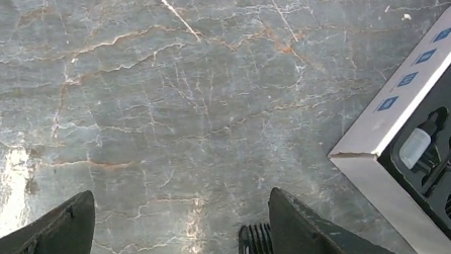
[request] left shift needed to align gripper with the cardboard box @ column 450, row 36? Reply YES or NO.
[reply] NO
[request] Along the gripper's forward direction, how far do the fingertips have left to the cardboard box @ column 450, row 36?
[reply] ~0.205 m
